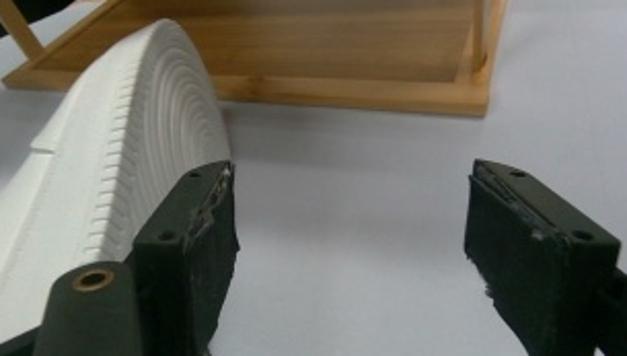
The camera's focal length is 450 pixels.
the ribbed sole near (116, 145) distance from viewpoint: 0.161 meters
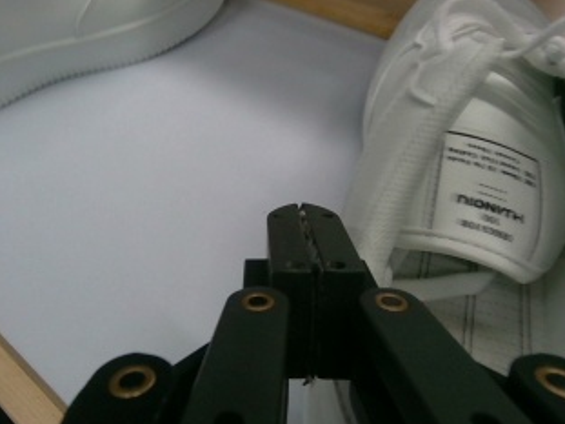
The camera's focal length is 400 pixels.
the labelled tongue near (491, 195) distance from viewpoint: 0.152 meters
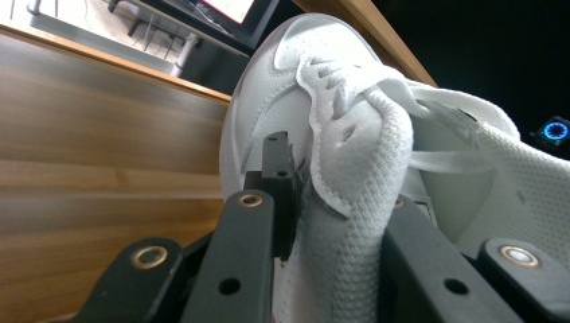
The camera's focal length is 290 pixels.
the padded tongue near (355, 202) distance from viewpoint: 0.073 meters
